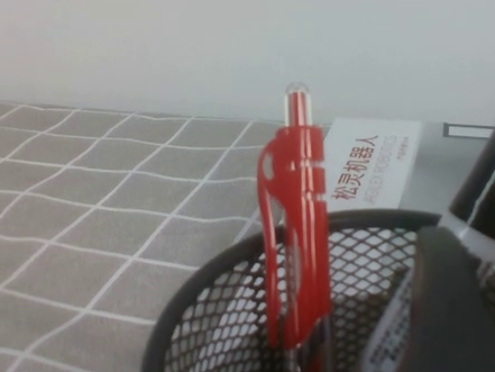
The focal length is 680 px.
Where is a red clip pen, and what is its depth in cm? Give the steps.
Pixel: (290, 171)
Endpoints: (265, 252), (327, 248)
Span in the image = sqrt((327 - 265)**2 + (252 - 248)**2) = 62 px
Actual span ~ 1.5 cm
Depth = focal length * actual span / span in the image = 680 * 1.5 / 62 = 16.5 cm
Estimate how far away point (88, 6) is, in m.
0.491
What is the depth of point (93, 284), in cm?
31.8
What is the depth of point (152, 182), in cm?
40.5
